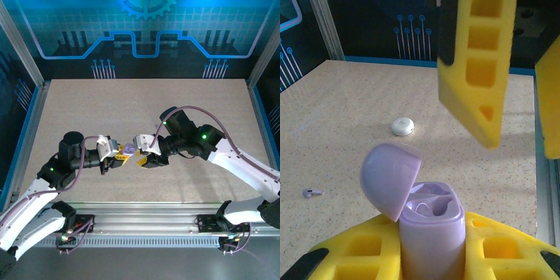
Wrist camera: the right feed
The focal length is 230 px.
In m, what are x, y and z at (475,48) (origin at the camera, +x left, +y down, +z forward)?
(-0.021, -0.035, 0.088)

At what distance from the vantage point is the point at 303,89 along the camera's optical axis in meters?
0.710

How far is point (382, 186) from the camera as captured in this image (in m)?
0.065

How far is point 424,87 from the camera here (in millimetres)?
653

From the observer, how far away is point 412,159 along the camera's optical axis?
0.219 ft

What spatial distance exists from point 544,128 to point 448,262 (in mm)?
74

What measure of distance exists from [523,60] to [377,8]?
47.9 centimetres

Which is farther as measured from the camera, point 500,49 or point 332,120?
point 332,120

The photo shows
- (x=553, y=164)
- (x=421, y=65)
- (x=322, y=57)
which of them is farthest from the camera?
(x=322, y=57)

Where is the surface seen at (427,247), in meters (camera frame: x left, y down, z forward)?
(-0.002, 0.028, 0.061)

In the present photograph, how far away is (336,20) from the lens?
80.4 centimetres

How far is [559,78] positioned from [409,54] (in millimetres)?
761

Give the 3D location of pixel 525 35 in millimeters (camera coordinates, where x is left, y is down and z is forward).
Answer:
(-62, -62, 134)

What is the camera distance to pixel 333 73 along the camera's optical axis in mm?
767

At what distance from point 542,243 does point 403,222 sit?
39 mm

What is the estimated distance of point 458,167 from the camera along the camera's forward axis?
429 mm

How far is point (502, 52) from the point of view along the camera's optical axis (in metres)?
0.079

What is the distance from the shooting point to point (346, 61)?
88.8 cm

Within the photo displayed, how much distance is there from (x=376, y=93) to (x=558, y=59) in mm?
585

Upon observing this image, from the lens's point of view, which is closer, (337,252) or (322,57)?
(337,252)

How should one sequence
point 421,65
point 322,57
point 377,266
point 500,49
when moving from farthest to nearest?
point 322,57 → point 421,65 → point 500,49 → point 377,266

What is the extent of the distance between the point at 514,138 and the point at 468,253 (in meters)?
0.449

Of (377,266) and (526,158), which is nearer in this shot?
(377,266)
